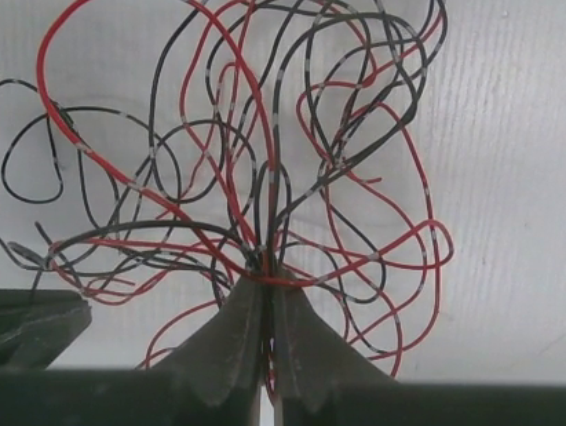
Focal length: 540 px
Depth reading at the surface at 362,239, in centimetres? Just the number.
23.9
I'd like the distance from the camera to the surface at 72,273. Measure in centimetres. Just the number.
26.8
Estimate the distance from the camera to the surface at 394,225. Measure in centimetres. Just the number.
23.5
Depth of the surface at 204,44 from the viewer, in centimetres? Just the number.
22.9
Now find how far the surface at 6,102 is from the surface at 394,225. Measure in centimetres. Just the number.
18.8
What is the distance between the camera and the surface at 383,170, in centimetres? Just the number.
23.0
